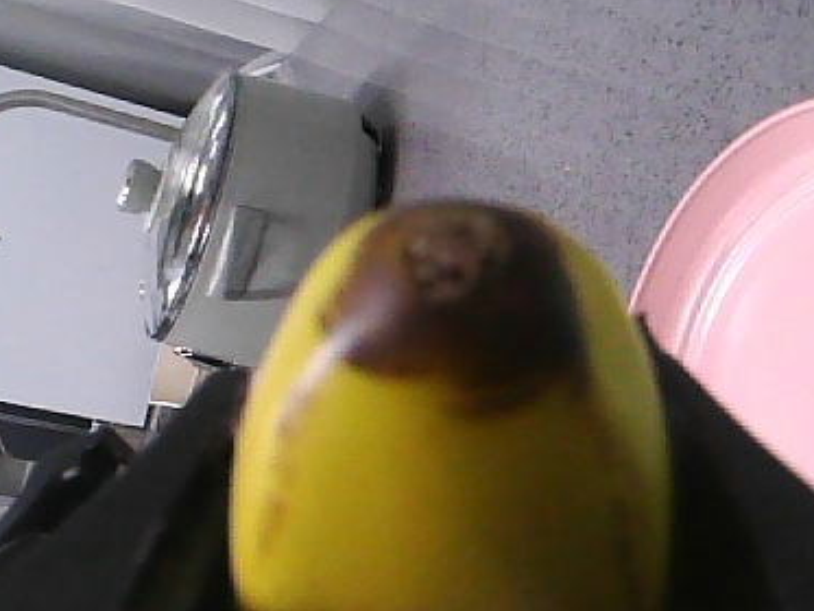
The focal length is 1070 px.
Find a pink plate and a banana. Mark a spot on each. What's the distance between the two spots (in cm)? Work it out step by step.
Pink plate: at (751, 289), depth ~ 39.9 cm
Banana: at (452, 502), depth ~ 6.8 cm
Offset in the image plane ~ 12.3 cm
Depth offset = 39.9 - 6.8 = 33.1 cm
Total distance = sqrt(offset in the image plane**2 + depth offset**2) = sqrt(12.3**2 + 33.1**2) = 35.3 cm
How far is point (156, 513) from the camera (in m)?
0.082
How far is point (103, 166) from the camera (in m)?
1.747
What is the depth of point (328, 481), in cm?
7.0
